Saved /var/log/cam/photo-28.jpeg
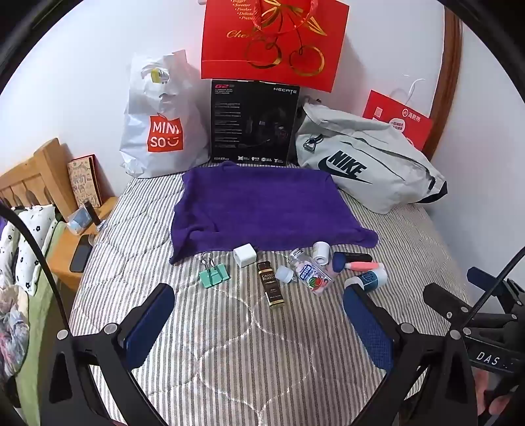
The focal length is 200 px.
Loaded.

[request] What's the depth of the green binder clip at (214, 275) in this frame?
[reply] around 294mm
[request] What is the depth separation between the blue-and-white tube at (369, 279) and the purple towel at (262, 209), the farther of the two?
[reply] around 128mm
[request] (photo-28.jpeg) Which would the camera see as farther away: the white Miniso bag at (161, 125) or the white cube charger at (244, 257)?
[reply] the white Miniso bag
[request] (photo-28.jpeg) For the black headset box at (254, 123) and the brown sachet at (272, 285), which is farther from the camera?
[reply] the black headset box
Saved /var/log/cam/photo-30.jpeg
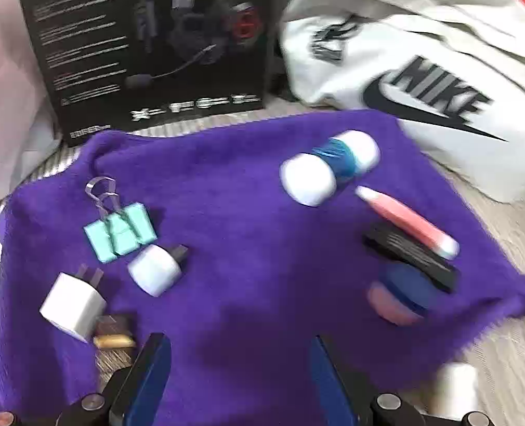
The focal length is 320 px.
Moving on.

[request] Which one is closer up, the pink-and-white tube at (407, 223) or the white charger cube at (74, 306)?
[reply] the white charger cube
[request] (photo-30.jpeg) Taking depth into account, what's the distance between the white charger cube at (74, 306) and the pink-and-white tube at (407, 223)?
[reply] around 230mm
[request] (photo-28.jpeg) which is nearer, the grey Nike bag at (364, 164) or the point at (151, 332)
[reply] the point at (151, 332)
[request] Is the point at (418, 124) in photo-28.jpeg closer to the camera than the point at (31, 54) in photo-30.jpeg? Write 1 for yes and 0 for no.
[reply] 0
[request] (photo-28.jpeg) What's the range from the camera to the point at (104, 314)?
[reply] around 227mm
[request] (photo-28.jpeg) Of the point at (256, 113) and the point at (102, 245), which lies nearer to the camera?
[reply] the point at (102, 245)
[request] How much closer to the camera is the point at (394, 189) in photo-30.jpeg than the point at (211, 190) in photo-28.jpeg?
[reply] 173mm
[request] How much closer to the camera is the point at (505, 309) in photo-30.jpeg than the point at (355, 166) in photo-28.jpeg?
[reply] 266mm
